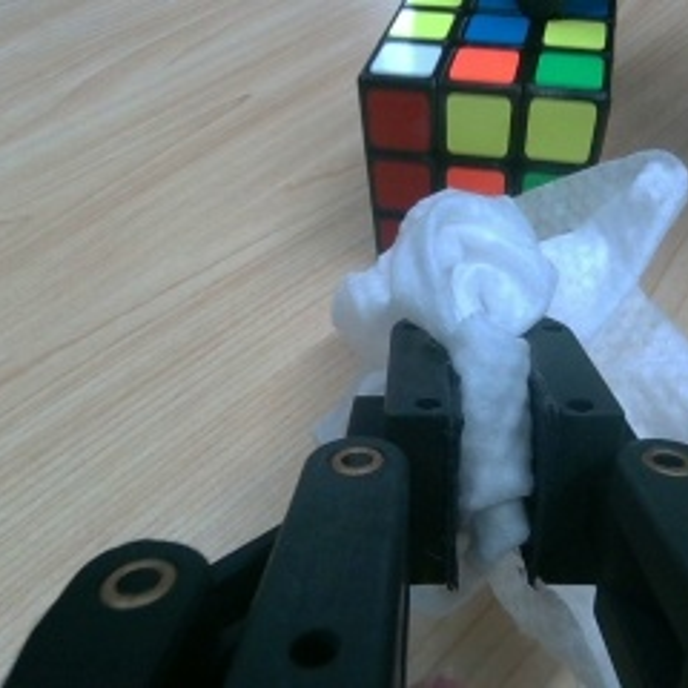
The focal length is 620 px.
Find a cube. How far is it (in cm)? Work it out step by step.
Pixel: (485, 110)
Edges: (362, 126), (603, 126)
Size in the image = 603 - 362 = 241 px
Actual size ≈ 5.7 cm
Depth = focal length * actual size / size in the image = 620 * 5.7 / 241 = 14.7 cm
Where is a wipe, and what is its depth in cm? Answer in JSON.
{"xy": [485, 270], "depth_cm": 10.0}
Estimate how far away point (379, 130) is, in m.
0.15
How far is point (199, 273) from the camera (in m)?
0.19
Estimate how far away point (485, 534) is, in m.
0.08
